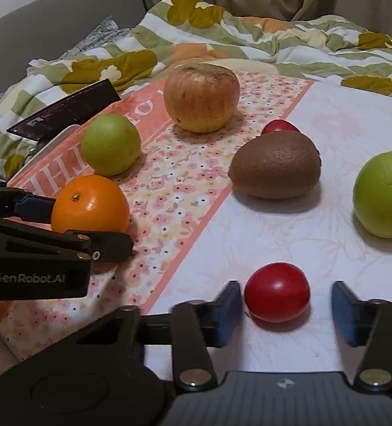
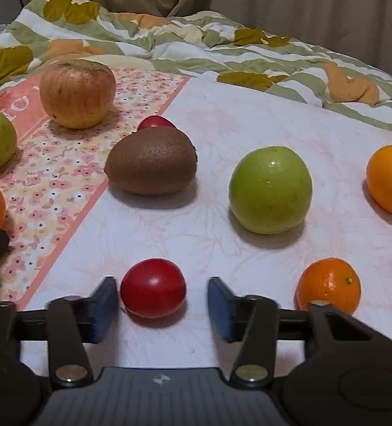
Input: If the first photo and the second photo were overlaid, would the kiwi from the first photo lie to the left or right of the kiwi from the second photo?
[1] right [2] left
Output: 1
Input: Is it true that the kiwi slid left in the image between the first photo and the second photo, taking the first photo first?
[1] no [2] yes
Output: 2
